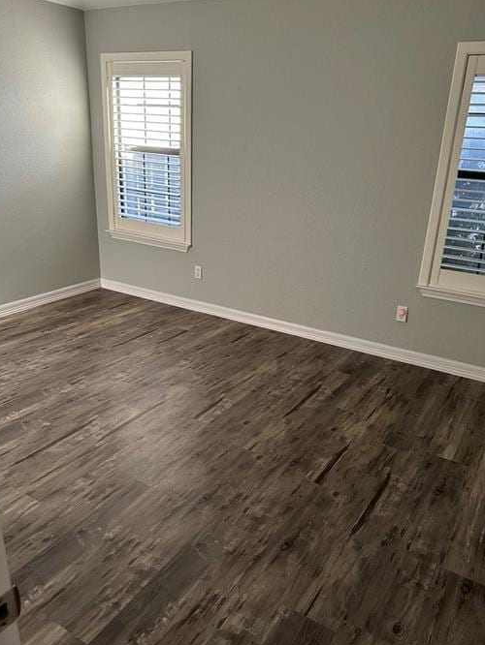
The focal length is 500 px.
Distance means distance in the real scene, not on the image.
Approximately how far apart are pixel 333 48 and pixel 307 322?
200 cm

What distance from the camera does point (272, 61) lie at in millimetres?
3639

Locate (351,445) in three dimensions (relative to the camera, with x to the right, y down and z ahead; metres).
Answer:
(0.59, 0.67, 2.69)

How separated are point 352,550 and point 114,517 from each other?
3.27ft

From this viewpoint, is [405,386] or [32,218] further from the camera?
[32,218]

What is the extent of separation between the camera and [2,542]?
0.63 metres

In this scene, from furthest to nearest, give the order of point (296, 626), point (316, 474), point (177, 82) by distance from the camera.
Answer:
point (177, 82), point (316, 474), point (296, 626)

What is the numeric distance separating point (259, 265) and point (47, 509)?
2568 mm

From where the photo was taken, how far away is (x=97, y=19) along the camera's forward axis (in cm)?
432

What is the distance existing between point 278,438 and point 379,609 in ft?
3.57

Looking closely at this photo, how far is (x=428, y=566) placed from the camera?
194cm

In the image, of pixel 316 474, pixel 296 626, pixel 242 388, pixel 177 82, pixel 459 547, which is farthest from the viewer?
pixel 177 82

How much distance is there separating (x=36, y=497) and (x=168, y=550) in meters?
0.68

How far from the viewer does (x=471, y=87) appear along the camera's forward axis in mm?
3044

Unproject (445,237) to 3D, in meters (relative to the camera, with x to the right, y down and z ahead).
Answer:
(1.38, -0.57, 3.35)

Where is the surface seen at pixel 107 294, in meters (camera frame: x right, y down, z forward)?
(-1.34, -0.27, 4.98)

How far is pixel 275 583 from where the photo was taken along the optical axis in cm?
185

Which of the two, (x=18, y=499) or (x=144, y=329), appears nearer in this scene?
(x=18, y=499)

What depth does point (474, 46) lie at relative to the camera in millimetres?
2955

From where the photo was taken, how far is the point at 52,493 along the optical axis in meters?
2.26

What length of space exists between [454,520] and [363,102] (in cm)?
268

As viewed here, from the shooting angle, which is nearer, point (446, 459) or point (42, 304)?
point (446, 459)

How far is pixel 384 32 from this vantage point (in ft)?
10.6
